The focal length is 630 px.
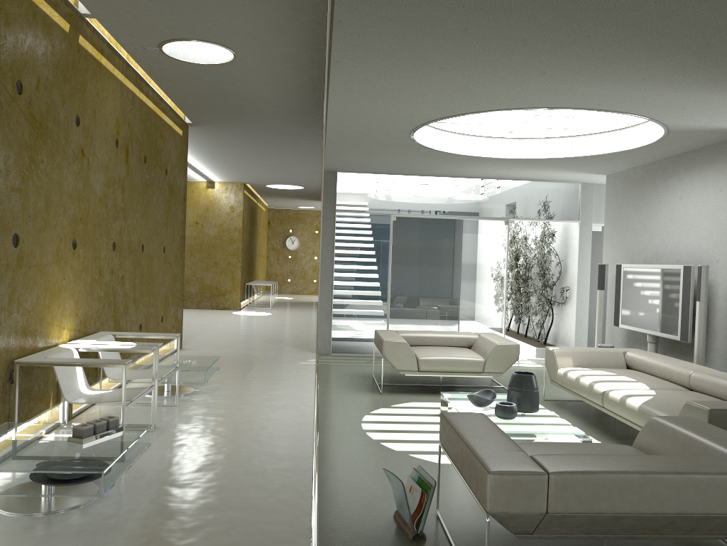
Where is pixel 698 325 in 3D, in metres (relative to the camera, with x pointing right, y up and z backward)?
(3.16, -0.49, -5.93)

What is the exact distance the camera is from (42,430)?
3.82 metres

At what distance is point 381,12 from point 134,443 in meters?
2.78

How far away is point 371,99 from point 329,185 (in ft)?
13.9

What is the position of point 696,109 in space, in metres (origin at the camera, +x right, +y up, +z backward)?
(2.66, 1.31, -5.03)

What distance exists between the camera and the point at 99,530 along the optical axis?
3163 mm

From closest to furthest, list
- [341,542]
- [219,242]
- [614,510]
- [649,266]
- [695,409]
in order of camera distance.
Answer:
[614,510]
[341,542]
[695,409]
[649,266]
[219,242]

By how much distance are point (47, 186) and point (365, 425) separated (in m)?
3.11

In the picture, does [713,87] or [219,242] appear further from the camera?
[219,242]

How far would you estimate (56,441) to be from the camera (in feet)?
11.8

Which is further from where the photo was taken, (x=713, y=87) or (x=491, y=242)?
(x=491, y=242)

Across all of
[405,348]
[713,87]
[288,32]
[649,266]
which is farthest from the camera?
[649,266]

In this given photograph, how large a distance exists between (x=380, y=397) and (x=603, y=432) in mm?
2178

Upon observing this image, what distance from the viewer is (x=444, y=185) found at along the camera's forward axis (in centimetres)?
940

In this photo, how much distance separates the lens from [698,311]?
5.93m

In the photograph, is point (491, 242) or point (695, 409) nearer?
point (695, 409)

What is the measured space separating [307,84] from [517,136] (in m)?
2.58

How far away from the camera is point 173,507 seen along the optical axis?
3.47 metres

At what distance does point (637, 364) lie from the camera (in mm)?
6122

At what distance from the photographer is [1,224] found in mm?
3950

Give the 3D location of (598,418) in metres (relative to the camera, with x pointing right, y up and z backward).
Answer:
(2.20, -1.36, -5.91)

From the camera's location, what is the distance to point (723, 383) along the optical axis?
4840 mm

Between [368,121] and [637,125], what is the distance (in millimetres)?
2931
